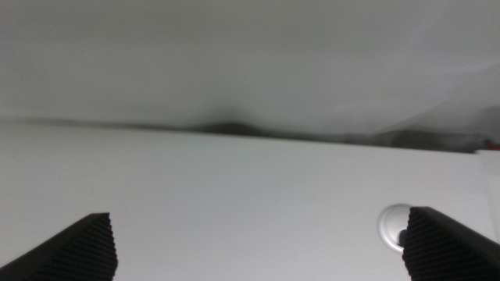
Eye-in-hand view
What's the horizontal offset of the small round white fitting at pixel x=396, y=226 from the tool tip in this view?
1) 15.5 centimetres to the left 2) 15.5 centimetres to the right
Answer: 2) 15.5 centimetres to the right
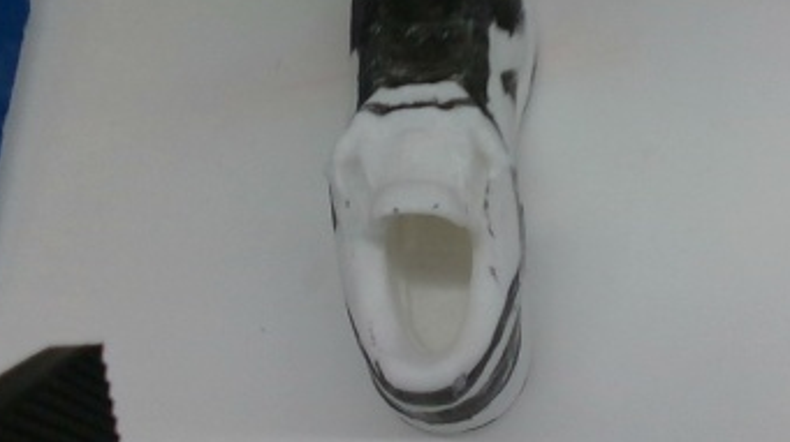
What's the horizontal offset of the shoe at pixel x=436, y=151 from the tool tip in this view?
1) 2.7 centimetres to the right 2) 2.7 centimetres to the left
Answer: 2) 2.7 centimetres to the left
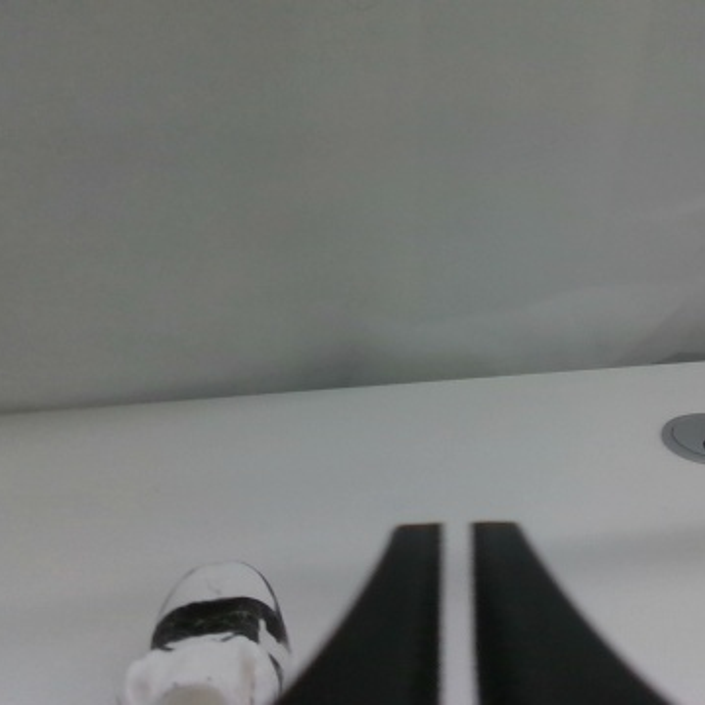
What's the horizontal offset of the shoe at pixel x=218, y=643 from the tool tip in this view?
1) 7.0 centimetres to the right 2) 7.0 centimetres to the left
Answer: 2) 7.0 centimetres to the left
